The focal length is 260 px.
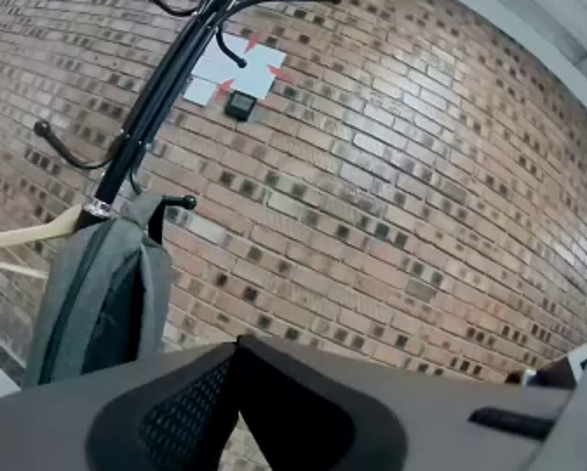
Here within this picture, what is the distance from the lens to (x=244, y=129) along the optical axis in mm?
804

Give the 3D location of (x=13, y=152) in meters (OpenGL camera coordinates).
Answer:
(-1.136, 0.334, -0.664)

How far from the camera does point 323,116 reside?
841 mm

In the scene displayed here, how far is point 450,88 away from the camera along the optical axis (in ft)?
2.998

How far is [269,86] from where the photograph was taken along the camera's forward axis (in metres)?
0.817

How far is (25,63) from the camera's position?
0.663 m

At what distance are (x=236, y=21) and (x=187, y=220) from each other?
2.578 ft

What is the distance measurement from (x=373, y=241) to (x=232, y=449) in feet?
2.821

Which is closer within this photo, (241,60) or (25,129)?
(241,60)

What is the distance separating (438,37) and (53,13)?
1.817 meters

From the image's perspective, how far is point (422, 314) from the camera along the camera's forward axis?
0.881 m

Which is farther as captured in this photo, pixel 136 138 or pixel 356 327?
pixel 356 327

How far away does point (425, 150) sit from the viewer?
89.0 cm

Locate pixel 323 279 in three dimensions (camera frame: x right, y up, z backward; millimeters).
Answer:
(94, -139, -834)

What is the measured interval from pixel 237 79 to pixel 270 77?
0.379 ft

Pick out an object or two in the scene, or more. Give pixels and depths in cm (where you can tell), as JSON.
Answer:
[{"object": "rack", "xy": [178, 49], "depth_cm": 33.3}, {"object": "backpack", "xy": [100, 302]}]

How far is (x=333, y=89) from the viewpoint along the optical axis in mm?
848

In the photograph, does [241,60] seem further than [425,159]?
No
